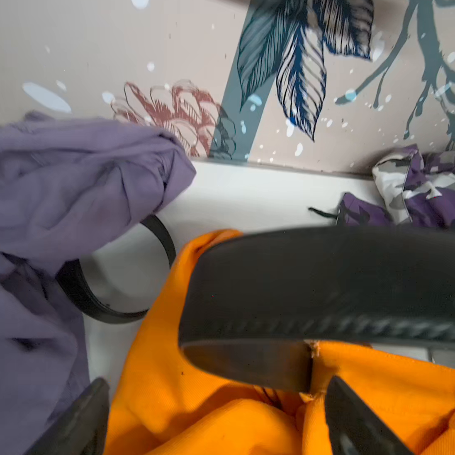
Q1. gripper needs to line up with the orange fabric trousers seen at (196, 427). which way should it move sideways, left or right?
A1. Left

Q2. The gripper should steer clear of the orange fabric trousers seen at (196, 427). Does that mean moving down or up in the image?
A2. Up

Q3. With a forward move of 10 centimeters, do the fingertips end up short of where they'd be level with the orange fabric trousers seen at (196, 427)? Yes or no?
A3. No

